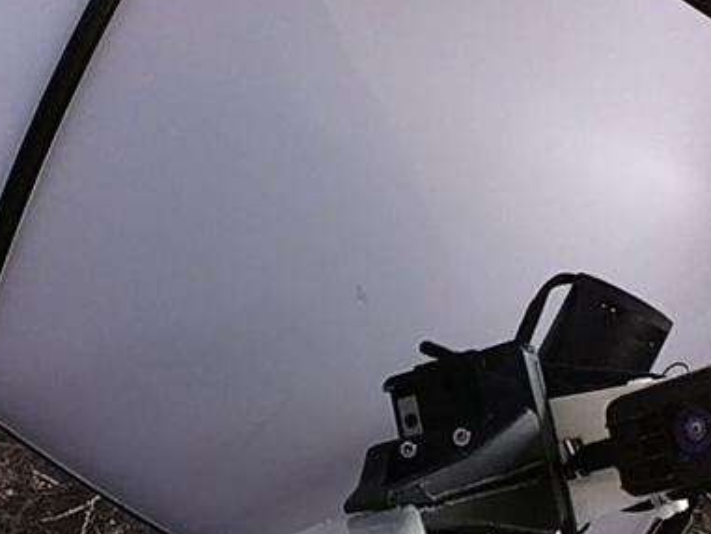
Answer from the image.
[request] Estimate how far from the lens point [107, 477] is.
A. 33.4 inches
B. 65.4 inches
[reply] A. 33.4 inches
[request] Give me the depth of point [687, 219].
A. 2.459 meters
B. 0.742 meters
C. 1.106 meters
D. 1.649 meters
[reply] B. 0.742 meters
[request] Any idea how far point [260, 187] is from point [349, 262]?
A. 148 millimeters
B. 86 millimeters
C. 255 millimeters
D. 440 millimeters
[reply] A. 148 millimeters
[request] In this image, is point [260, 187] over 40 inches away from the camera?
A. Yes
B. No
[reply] B. No
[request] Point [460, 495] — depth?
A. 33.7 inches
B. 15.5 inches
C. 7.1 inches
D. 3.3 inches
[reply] C. 7.1 inches
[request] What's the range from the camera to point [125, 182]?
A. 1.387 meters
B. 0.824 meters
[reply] B. 0.824 meters
